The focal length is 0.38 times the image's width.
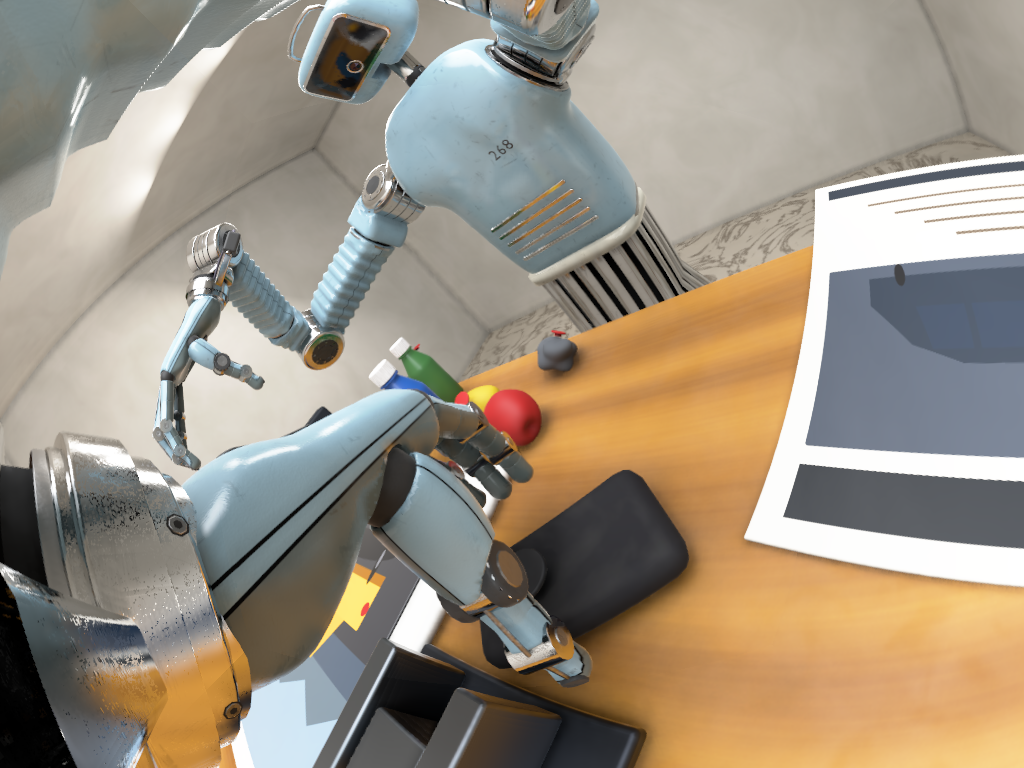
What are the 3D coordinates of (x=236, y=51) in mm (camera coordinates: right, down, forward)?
(-1244, -1502, 944)

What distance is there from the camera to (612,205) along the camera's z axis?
0.487 metres

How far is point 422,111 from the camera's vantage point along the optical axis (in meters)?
0.412

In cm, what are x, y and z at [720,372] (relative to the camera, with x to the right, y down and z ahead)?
(14.7, -0.8, 24.4)

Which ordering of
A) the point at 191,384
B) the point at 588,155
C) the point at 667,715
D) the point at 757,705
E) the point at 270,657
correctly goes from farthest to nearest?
1. the point at 191,384
2. the point at 588,155
3. the point at 667,715
4. the point at 757,705
5. the point at 270,657

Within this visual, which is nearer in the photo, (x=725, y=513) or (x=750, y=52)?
(x=725, y=513)

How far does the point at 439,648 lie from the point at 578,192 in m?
0.530

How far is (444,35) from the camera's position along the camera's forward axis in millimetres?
1653

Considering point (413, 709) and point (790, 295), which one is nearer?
point (413, 709)

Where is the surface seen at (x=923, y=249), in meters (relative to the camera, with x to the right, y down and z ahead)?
(0.293, -0.096, 0.148)

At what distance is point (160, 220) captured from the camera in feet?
4.865

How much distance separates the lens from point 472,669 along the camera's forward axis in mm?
185

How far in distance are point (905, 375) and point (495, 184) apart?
1.668ft

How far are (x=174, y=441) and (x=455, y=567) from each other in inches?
16.81

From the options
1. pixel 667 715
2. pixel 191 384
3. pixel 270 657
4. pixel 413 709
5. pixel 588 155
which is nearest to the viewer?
pixel 270 657

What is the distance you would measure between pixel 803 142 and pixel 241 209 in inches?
141.81

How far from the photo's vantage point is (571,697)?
149 mm

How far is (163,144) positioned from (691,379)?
227.6 centimetres

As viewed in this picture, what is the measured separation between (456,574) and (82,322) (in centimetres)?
279.0

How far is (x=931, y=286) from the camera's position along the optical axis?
0.134m

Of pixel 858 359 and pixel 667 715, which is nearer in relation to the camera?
pixel 667 715

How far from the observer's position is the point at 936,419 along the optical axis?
0.103 meters

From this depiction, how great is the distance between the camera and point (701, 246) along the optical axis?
6.454ft
